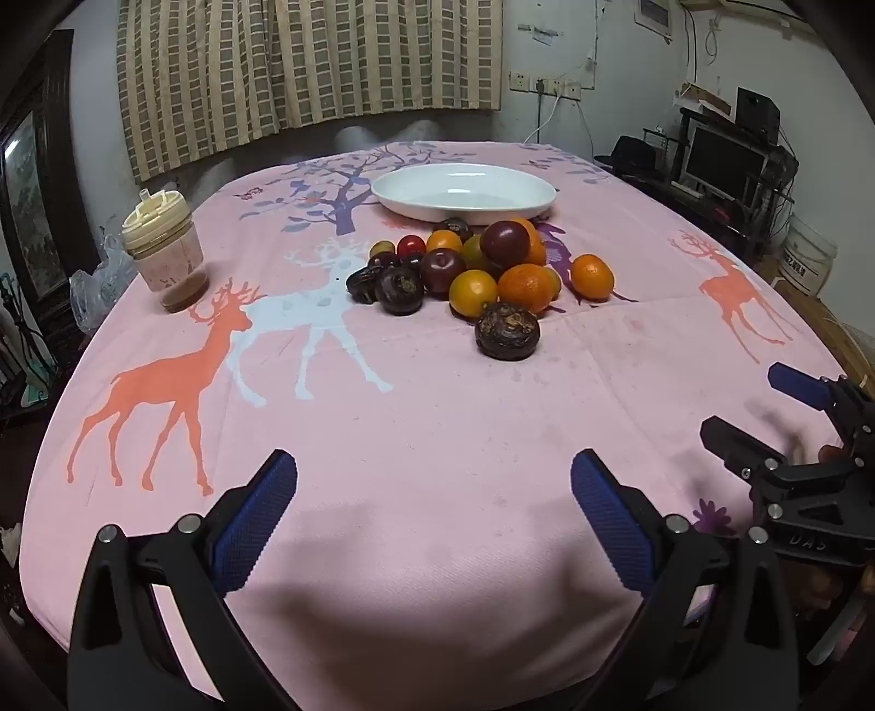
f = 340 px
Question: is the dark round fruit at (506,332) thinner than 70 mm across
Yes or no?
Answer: yes

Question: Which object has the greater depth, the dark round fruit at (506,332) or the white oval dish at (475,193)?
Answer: the white oval dish

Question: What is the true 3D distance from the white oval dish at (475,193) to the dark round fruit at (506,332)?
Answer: ~34.4 cm

